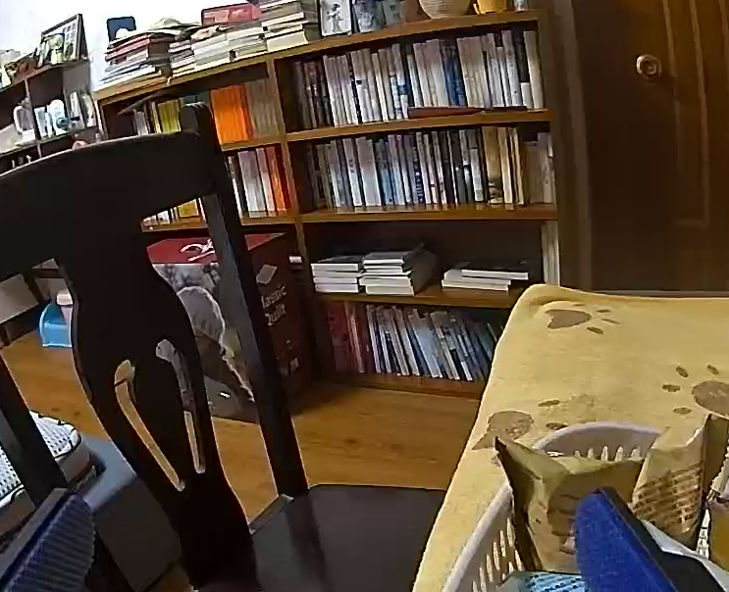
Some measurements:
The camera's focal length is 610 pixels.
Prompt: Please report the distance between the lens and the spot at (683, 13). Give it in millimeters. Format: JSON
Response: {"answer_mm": 1373}

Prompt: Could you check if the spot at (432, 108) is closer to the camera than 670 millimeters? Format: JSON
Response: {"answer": false}

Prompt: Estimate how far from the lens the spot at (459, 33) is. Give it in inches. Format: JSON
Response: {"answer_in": 59.9}

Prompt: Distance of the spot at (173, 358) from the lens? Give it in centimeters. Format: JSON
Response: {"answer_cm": 67.1}

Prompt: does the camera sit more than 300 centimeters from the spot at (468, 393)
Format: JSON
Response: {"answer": false}

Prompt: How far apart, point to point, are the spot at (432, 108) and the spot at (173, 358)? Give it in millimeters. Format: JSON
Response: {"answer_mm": 1204}

